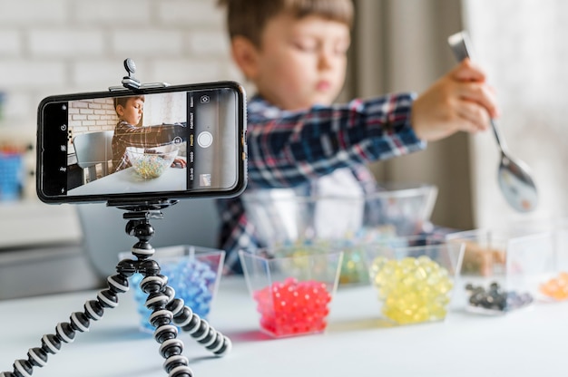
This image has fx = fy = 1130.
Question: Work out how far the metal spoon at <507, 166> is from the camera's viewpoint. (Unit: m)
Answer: 1.171 m.

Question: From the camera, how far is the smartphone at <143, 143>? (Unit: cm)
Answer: 79.4 cm.

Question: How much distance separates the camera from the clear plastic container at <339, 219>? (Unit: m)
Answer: 1.248 m.

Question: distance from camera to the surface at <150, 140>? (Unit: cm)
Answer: 79.4 cm.

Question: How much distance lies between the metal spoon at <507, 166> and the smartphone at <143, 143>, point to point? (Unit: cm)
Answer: 50.2 cm.

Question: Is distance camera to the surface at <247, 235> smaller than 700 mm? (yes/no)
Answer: No.

